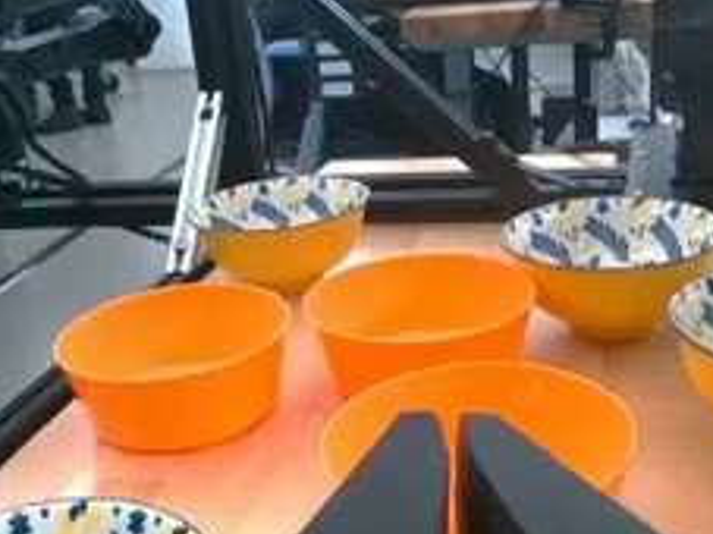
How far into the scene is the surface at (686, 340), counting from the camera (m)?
0.454 metres
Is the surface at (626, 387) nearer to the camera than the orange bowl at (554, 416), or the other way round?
The orange bowl at (554, 416)
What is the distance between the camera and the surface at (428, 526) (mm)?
77 millimetres
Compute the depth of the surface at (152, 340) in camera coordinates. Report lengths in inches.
22.9 inches
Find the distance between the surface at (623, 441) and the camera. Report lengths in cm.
37.9 centimetres
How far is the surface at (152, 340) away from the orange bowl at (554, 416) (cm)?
25.7 centimetres
